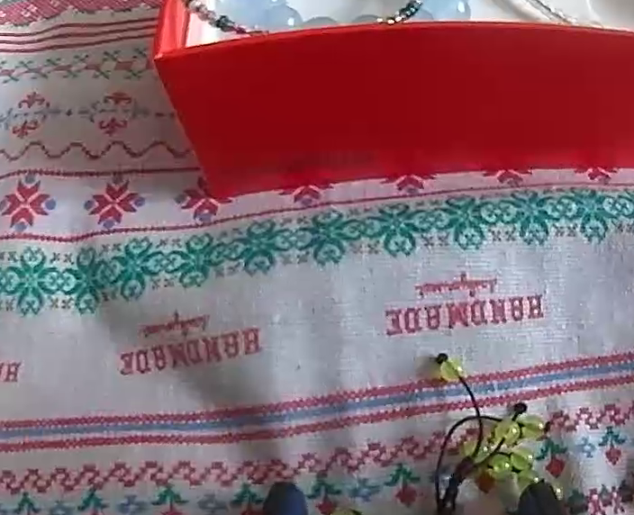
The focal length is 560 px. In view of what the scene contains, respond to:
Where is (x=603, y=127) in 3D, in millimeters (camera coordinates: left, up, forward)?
(-74, 38, 132)

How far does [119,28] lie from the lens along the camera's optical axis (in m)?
0.185

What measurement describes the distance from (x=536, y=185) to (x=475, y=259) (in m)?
0.031

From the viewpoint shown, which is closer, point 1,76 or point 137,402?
point 137,402

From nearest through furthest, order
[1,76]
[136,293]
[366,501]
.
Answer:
[366,501], [136,293], [1,76]

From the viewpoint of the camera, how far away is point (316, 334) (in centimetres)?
13.0

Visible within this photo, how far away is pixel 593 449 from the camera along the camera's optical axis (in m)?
0.115

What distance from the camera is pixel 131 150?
0.161m

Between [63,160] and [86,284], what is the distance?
4.1cm

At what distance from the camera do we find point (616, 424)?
11.9 cm

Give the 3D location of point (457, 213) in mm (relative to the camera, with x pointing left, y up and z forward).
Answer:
(-35, 12, 137)

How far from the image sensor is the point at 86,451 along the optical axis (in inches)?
4.75

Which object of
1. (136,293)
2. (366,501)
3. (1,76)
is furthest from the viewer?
(1,76)

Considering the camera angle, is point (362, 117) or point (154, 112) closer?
point (362, 117)

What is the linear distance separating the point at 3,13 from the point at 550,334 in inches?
9.16

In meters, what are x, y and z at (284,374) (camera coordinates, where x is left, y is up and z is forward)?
(0.008, -0.027, 0.128)

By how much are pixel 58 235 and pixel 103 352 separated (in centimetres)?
3.9

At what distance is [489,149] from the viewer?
0.466 feet

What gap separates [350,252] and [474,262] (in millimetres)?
30

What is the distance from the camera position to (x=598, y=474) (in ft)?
0.366

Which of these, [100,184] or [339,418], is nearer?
[339,418]

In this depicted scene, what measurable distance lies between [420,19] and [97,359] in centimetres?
11.4

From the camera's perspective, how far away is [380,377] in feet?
0.415
